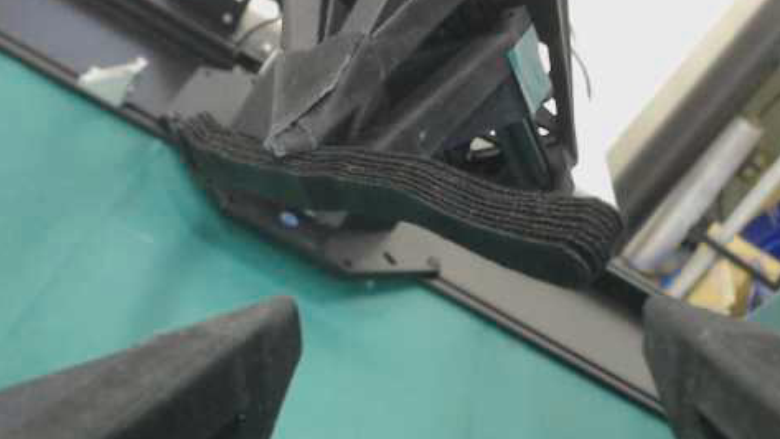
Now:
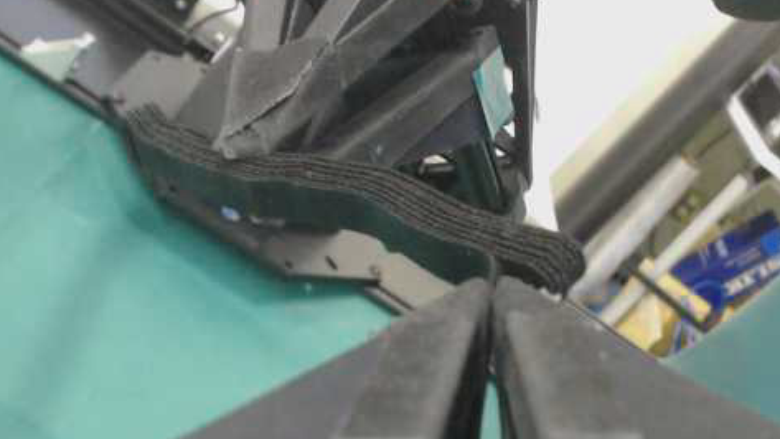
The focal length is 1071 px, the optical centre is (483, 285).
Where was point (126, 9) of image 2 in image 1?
[176, 29]
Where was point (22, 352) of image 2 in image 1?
hidden
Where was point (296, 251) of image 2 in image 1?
[353, 249]
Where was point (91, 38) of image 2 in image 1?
[144, 62]
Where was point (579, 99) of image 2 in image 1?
[634, 69]
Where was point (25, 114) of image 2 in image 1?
[88, 141]
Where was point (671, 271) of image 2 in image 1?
[741, 234]
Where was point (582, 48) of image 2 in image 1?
[633, 18]
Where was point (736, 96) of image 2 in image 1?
out of view
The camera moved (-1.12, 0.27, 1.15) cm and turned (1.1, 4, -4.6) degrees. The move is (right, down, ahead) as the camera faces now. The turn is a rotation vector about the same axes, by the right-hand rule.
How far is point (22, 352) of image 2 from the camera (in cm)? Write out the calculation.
Match in image 1: hidden, so can't triangulate
Depth by eye ≈ 50.3 cm
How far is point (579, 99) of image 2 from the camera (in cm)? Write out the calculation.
Match in image 1: (634, 69)
Lens distortion: small
Without the rotation = (634, 69) rotated by (-1.1, -4, 4.6) degrees = (574, 102)
Parallax in x = 574 - 579 = -5 px, too small to triangulate
Depth by eye ≈ 276.2 cm
